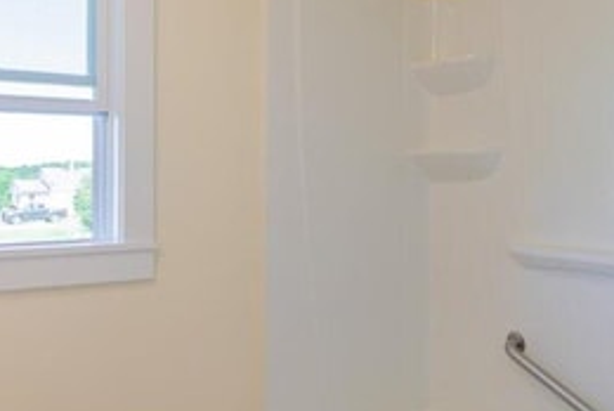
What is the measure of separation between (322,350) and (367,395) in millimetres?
285

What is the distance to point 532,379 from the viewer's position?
2218 mm

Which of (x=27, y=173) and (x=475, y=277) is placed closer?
(x=27, y=173)

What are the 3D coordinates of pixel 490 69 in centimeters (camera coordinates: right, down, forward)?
(67, -49, 235)

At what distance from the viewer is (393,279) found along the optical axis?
8.30 ft

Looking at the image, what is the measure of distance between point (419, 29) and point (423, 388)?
4.69ft

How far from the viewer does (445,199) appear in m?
2.56

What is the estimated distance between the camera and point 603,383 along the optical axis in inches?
78.6

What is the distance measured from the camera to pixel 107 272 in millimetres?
1976

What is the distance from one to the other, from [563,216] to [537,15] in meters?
0.68

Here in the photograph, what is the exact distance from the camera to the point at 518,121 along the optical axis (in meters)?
2.25

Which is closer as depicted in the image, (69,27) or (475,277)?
(69,27)

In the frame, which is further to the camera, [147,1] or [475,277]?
[475,277]

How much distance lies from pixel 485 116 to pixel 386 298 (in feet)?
2.56

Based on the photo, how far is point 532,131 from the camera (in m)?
2.21

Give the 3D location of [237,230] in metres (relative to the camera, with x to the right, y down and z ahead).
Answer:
(-0.23, 0.08, 2.22)

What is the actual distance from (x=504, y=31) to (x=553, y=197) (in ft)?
2.03

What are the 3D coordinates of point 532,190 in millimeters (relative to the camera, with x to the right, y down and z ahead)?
(773, -54, 2210)

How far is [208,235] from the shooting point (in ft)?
7.10

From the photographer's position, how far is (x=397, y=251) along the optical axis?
2539 millimetres

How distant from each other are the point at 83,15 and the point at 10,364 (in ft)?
3.55
